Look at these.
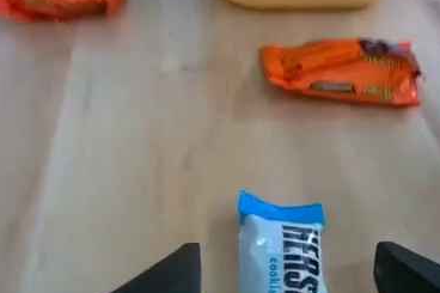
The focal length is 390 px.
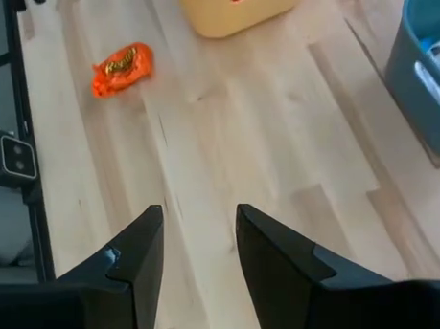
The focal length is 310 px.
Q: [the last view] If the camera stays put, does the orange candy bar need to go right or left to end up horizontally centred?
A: right
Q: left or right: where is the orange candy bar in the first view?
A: right
